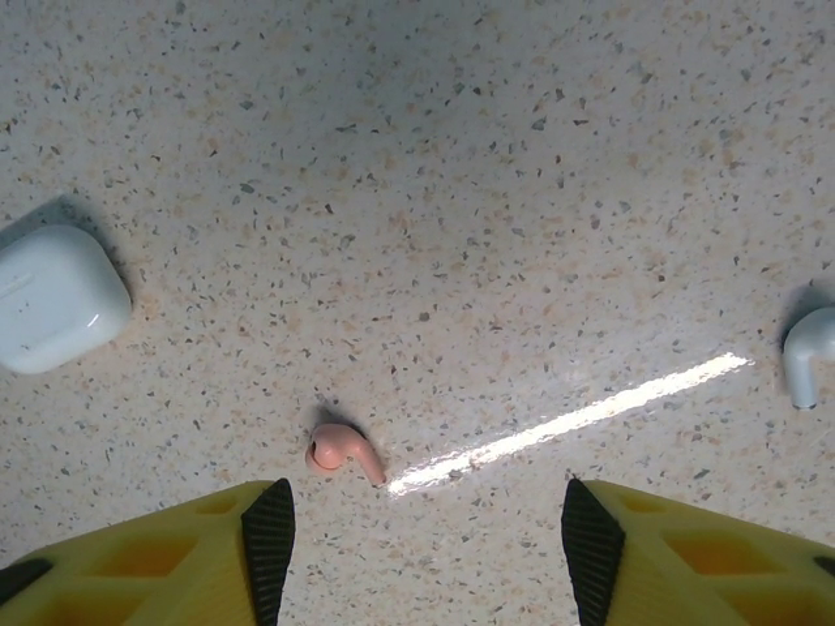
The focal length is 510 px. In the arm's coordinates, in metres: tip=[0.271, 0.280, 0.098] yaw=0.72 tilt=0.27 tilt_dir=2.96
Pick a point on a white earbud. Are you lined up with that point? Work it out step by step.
White earbud: pixel (808, 354)
Going straight down, the gripper lands at: (468, 355)
Gap right in the picture ≈ 0.104 m
Gap up in the picture ≈ 0.007 m
Picture right, in the arm's axes = (cos(yaw), sin(yaw)) = (cos(0.72), sin(0.72)) = (0.752, 0.659)
Picture up, in the arm's axes = (-sin(yaw), cos(yaw)) = (-0.659, 0.752)
Move = gap right × picture right + gap up × picture up = 0.104 × (0.752, 0.659) + 0.007 × (-0.659, 0.752) = (0.074, 0.074) m
New position = tip + move = (0.271, 0.280) + (0.074, 0.074) = (0.345, 0.354) m
Distance to move = √(0.074² + 0.074²) = 0.105 m
Lined up (within 0.02 m)? 0.105 ≥ 0.02, so no
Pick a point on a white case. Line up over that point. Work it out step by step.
White case: pixel (55, 301)
Going straight down, the gripper lands at: (468, 355)
Gap right in the picture ≈ -0.140 m
Gap up in the picture ≈ 0.021 m
Picture right, in the arm's axes = (cos(yaw), sin(yaw)) = (cos(0.72), sin(0.72)) = (0.752, 0.659)
Picture up, in the arm's axes = (-sin(yaw), cos(yaw)) = (-0.659, 0.752)
Move = gap right × picture right + gap up × picture up = -0.140 × (0.752, 0.659) + 0.021 × (-0.659, 0.752) = (-0.119, -0.076) m
New position = tip + move = (0.271, 0.280) + (-0.119, -0.076) = (0.152, 0.204) m
Distance to move = √((-0.119)² + (-0.076)²) = 0.141 m
Lined up before moving (within 0.02 m)? 0.141 ≥ 0.02, so no
